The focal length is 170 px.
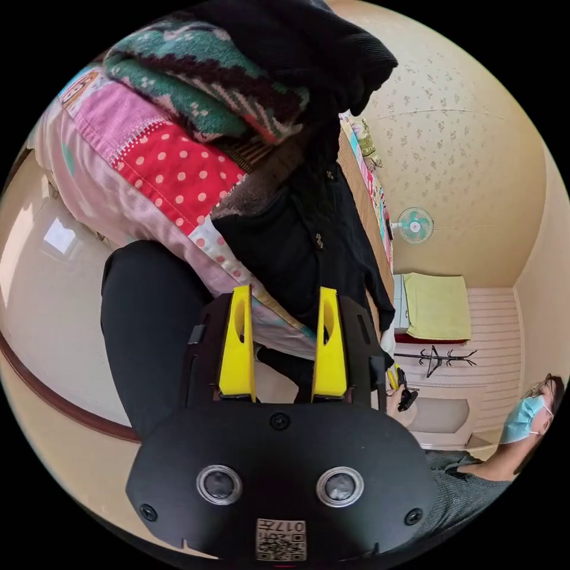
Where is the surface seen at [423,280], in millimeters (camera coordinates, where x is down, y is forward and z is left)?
(-164, 2276, -2328)

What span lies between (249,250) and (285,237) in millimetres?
49

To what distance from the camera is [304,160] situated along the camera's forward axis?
0.252 meters

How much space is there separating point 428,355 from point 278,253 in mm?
3073

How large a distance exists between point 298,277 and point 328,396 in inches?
6.62

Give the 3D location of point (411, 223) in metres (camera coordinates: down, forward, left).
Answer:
(-0.757, 1.501, -1.417)

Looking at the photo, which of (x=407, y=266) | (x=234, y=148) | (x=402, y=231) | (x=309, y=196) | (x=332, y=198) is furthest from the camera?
(x=407, y=266)

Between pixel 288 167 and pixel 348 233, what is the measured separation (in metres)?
0.255

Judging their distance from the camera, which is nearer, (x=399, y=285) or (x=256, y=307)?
(x=256, y=307)

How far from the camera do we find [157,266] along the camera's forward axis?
18.3 cm

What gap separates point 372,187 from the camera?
117.9 centimetres

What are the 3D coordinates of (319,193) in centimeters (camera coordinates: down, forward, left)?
(-17.9, 27.8, -6.2)

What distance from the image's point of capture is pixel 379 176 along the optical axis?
145.6 cm

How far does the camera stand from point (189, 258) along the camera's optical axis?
0.196 m

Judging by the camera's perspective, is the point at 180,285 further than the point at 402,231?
No

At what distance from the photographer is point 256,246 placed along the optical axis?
0.547ft

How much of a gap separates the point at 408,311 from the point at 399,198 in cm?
166.3

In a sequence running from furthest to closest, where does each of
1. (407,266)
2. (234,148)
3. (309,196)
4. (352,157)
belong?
(407,266) → (352,157) → (309,196) → (234,148)

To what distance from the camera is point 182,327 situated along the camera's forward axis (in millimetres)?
180

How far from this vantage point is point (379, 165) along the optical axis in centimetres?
125.8

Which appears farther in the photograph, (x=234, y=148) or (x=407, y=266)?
(x=407, y=266)

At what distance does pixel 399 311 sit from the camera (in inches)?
90.05
